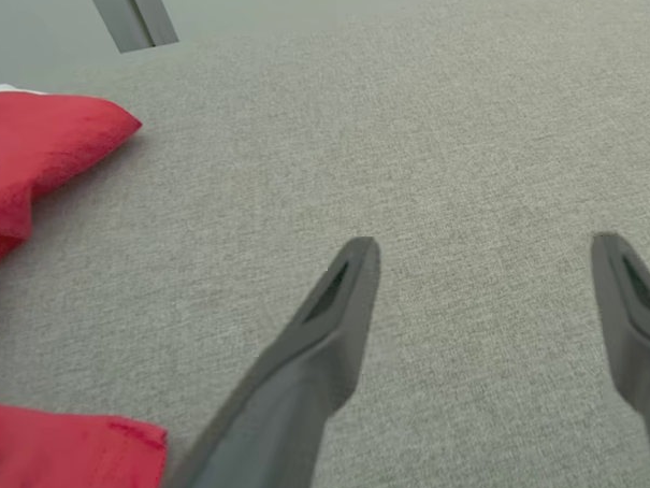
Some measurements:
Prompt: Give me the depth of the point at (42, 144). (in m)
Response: About 0.273 metres.

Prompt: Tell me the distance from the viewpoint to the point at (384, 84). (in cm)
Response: Depth: 31.8 centimetres.

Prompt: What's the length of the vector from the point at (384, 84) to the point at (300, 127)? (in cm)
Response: 6.1 centimetres or so.

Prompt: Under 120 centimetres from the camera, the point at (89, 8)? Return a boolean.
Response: True

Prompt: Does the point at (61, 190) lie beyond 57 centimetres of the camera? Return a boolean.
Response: False

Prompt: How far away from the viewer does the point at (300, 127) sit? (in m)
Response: Estimated at 0.298 metres.

